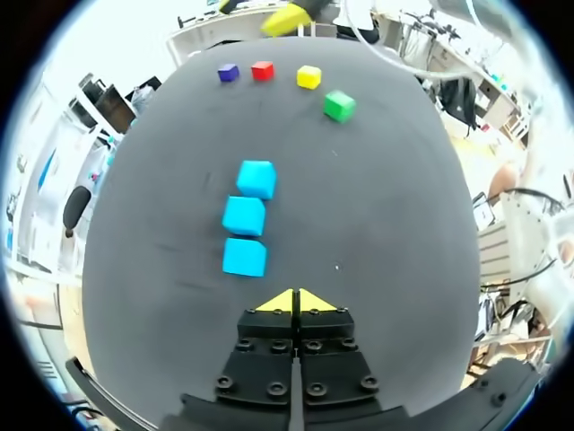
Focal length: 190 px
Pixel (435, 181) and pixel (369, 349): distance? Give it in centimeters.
22.7 cm
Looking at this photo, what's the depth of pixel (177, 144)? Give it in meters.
0.240 m
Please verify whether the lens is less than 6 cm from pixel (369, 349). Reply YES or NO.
NO
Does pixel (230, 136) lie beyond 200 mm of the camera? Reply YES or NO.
YES
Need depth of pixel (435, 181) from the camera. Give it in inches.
8.1 in
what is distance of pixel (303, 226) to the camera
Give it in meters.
0.192 m
